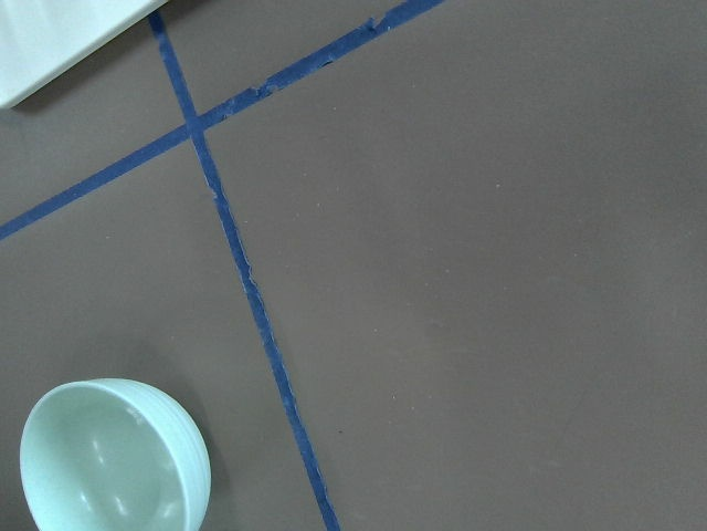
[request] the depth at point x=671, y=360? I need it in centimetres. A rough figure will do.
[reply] 25 centimetres.
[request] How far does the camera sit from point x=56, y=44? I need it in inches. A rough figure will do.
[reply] 14 inches.
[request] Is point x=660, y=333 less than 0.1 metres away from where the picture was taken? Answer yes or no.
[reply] No.
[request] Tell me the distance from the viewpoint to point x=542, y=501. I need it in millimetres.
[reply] 281 millimetres.
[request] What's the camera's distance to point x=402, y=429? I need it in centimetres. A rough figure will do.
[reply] 30 centimetres.
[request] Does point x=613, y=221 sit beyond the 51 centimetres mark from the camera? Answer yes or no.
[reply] No.
